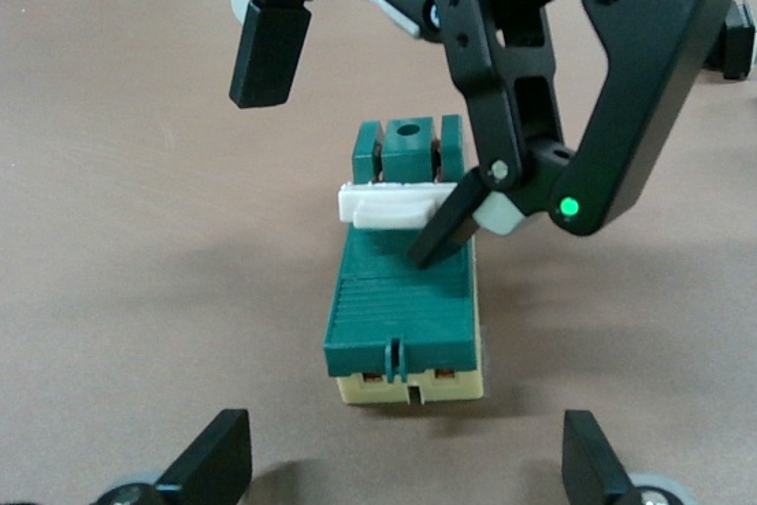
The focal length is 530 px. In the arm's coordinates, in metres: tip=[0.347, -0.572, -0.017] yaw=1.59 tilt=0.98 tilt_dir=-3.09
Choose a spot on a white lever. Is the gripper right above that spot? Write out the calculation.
White lever: at (397, 200)
Where the gripper would land: (406, 441)
Offset right in the image ≈ 0.002 m
Offset up in the image ≈ 0.047 m
Image right, in the arm's axes = (cos(yaw), sin(yaw)) = (cos(1.59), sin(1.59)) = (-0.019, 1.000)
Image up, in the arm's axes = (-sin(yaw), cos(yaw)) = (-1.000, -0.019)
Move = offset right * image right + offset up * image up = 0.002 * (-0.019, 1.000) + 0.047 * (-1.000, -0.019) = (-0.047, 0.001) m
New position = tip + move = (0.347, -0.572) + (-0.047, 0.001) = (0.300, -0.571) m
Distance to move = sqrt((-0.047)^2 + 0.001^2) = 0.047 m
Lined up (within 0.02 m)? 0.047 >= 0.02, so no
